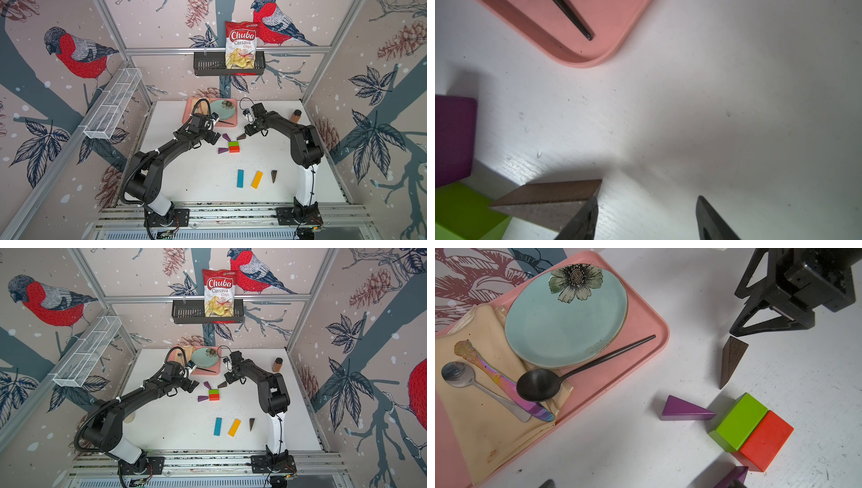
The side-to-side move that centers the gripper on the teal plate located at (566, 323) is 0.124 m to the left.
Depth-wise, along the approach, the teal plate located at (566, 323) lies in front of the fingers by 0.242 m.
